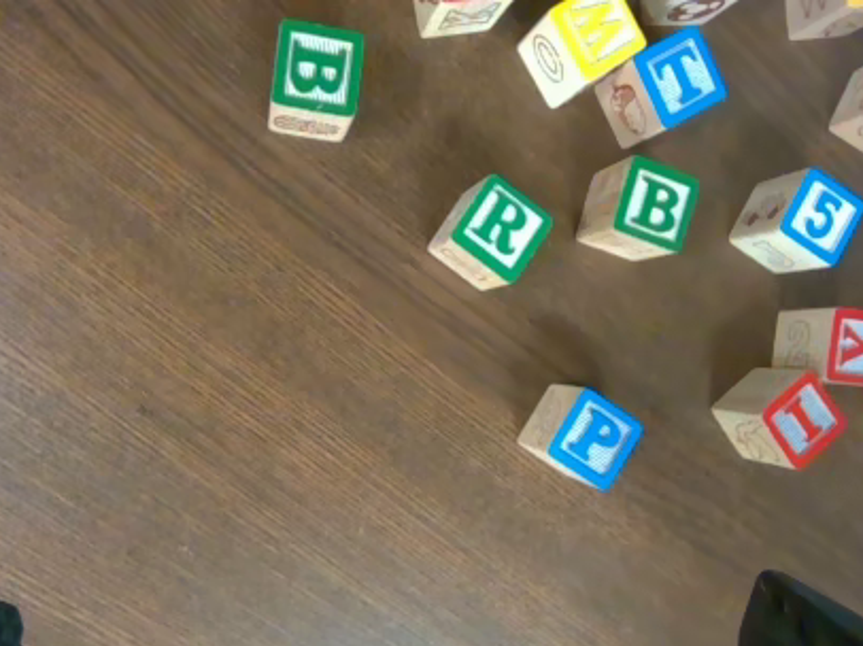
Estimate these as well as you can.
**If the wrist rolled 180 degrees so the camera is upside down, would the green block at pixel (319, 60) show up to the left or right of the yellow block at pixel (598, 54)?**
right

**To approach the yellow block at pixel (598, 54) from the side facing the wooden block at pixel (776, 413), do I come in from the left or right, in the camera view?**
right

**To swap the wooden block at pixel (776, 413) and the green block at pixel (319, 60), which way should someone at the camera slide the wooden block at pixel (776, 413), right or left?**
left

